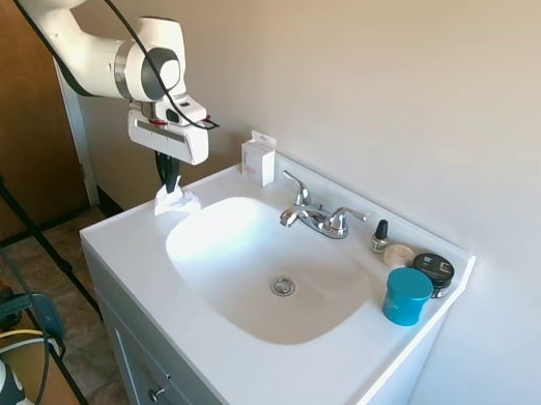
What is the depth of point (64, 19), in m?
0.58
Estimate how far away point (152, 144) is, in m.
0.83
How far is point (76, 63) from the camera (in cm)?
63.9
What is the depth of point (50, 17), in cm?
53.6
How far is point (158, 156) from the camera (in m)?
0.85
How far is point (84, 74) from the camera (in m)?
0.65
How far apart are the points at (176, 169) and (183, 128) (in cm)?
13.1
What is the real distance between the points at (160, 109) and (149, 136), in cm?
9.7
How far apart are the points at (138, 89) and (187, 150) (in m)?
0.16
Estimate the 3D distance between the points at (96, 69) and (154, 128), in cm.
18.7
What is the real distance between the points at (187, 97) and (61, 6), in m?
0.32
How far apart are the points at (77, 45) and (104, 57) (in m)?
0.04
